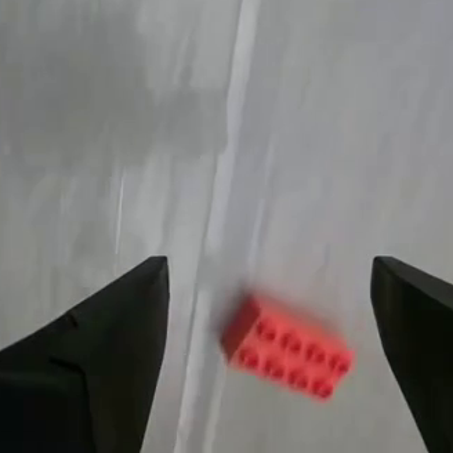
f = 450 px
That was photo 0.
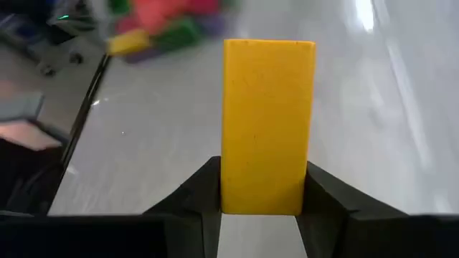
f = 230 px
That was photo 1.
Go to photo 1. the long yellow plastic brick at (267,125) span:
6 centimetres
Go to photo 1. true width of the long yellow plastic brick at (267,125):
3 centimetres
